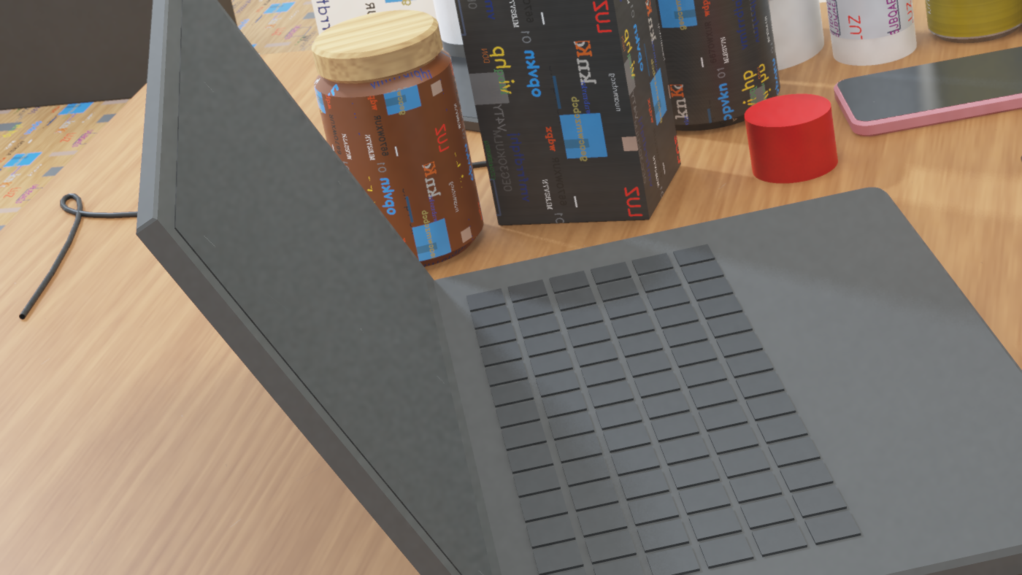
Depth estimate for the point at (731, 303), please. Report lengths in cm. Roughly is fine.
97
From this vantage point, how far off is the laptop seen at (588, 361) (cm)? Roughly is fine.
94
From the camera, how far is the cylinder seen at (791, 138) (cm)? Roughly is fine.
109
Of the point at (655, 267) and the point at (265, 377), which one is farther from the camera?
point at (655, 267)
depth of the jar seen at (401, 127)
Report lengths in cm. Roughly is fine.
105
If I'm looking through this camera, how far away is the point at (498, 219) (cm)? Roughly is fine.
112
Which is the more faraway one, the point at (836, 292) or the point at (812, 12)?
point at (812, 12)
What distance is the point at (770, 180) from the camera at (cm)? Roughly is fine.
111
